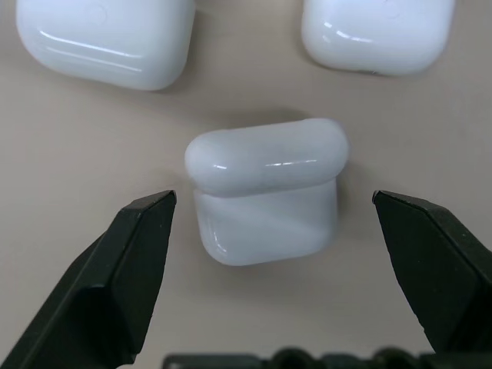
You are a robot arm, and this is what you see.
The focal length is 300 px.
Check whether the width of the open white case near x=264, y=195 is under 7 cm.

Yes

